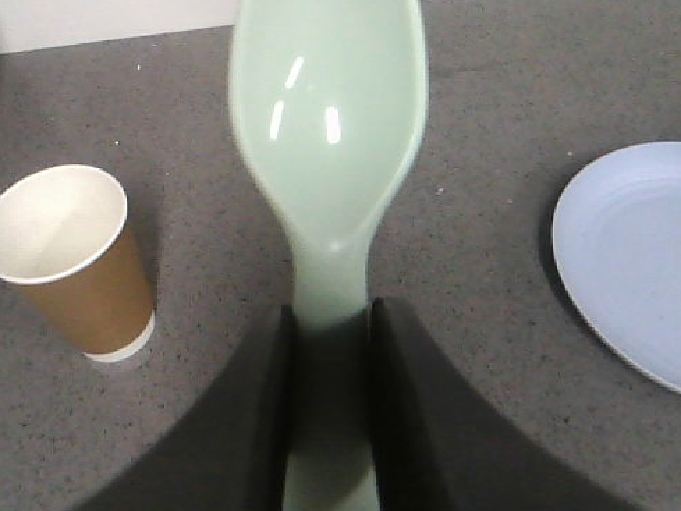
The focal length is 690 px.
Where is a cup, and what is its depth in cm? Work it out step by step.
Position in the image: (56, 238)
Opposite edges: (10, 187), (154, 314)
Size in pixels = sqrt((154 - 10)^2 + (314 - 187)^2) = 192 px
True size: about 13.3 cm
Depth = focal length * true size / size in pixels = 690 * 13.3 / 192 = 47.8 cm
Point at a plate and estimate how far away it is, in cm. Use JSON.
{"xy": [671, 229], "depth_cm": 53.3}
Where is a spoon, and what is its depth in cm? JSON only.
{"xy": [329, 50], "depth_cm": 14.2}
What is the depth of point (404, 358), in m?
0.095
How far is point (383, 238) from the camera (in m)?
0.549
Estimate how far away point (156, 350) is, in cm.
49.7
